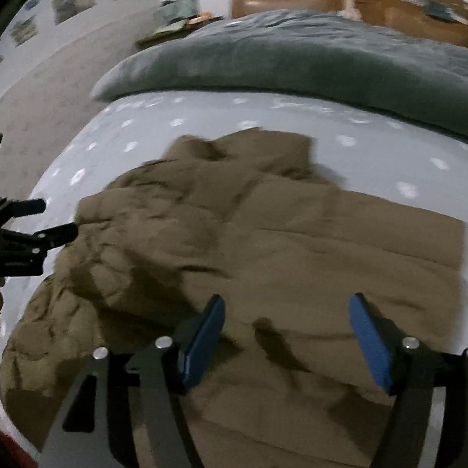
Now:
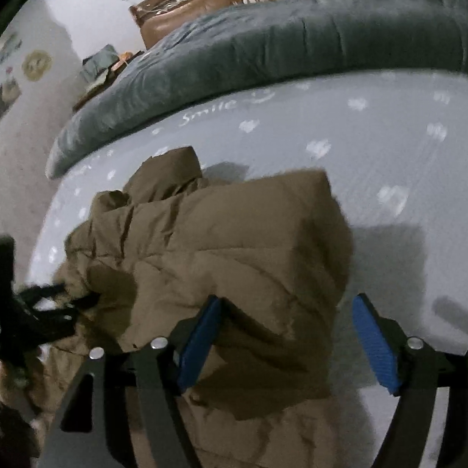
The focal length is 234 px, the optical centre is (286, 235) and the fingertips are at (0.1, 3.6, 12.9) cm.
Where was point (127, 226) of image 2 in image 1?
[248, 189]
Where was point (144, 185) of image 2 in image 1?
[262, 154]
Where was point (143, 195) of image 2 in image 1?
[259, 162]
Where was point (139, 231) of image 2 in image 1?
[271, 201]
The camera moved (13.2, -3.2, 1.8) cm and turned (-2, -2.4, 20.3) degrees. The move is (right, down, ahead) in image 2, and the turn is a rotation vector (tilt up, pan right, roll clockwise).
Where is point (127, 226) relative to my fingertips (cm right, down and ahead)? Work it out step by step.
Match in image 1: (248, 189)
Lens distortion: too large to triangulate
Depth ≈ 20.2 cm
Right of the camera ≈ -16.5 cm
Down from the camera ≈ -0.9 cm
Offset = (right, down, depth) − fingertips = (-16.5, -0.9, 20.2) − (0.1, 3.6, 12.9) = (-16.6, -4.5, 7.3) cm
Between the fingers? no
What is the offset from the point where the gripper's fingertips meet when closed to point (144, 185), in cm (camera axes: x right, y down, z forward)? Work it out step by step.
Match in image 1: (262, 154)
Lens distortion: too large to triangulate
Depth ≈ 26.9 cm
Right of the camera ≈ -19.1 cm
Down from the camera ≈ -6.7 cm
Offset = (right, down, depth) − fingertips = (-19.1, -6.7, 26.9) − (0.1, 3.6, 12.9) = (-19.2, -10.3, 14.0) cm
Between the fingers? no
